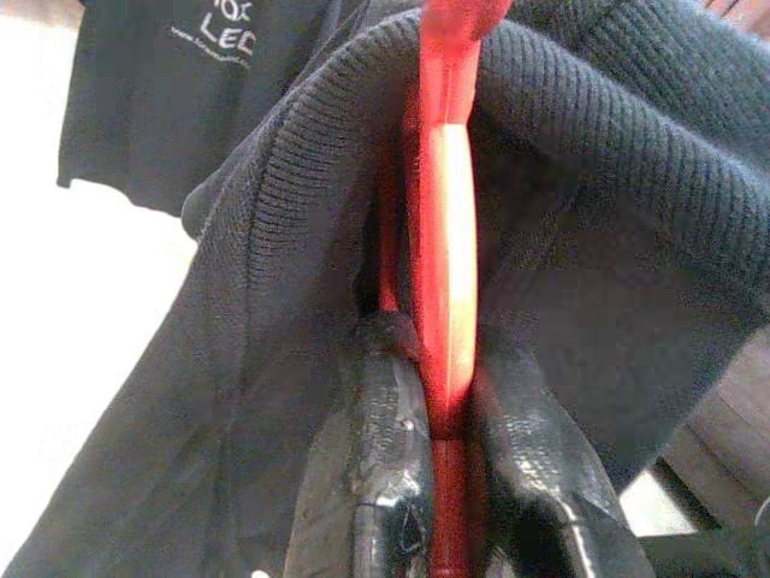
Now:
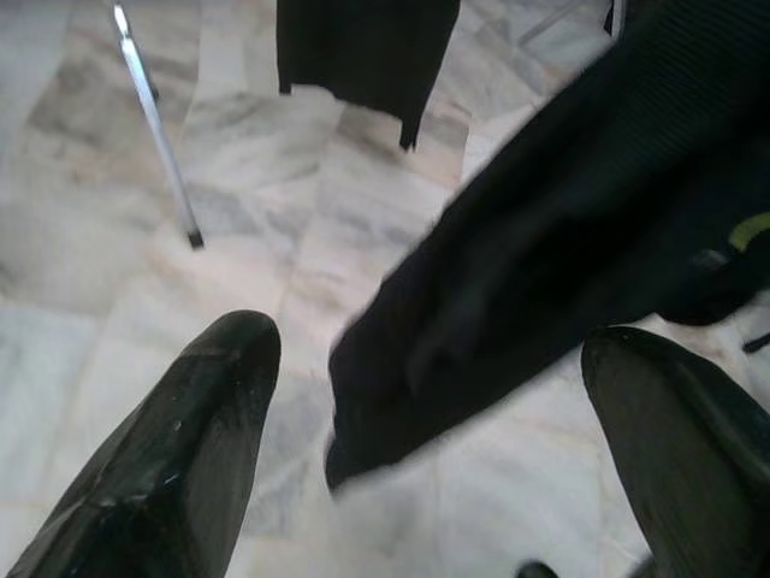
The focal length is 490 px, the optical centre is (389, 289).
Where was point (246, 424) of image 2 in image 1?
on the gripper
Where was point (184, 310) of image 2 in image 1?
out of view
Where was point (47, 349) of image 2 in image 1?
out of view
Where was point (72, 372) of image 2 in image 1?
out of view
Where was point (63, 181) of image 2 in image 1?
out of view
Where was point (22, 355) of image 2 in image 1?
out of view
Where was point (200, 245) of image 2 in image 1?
out of view
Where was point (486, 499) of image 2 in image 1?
out of view
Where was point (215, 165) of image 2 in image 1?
out of view
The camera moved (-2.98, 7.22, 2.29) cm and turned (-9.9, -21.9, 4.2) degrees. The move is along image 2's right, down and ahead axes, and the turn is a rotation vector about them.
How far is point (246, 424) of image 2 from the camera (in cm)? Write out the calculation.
Same point in image 1: it moves with the camera, so can't triangulate
Estimated depth ≈ 7.8 cm
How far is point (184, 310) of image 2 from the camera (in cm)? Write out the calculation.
Same point in image 1: out of view, so can't triangulate
Estimated depth ≈ 83.2 cm
